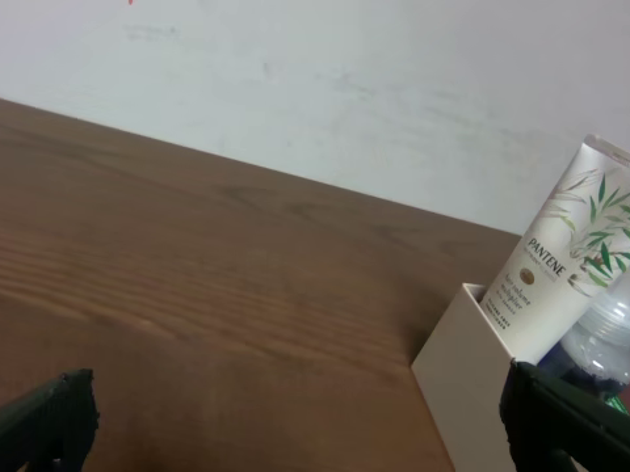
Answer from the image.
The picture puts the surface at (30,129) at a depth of 0.50 meters.
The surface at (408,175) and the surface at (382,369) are 0.35 meters apart.
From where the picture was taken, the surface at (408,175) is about 0.62 meters away.
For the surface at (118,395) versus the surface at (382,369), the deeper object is the surface at (382,369).
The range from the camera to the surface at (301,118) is 0.57 meters.
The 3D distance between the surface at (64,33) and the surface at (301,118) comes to 0.31 meters.
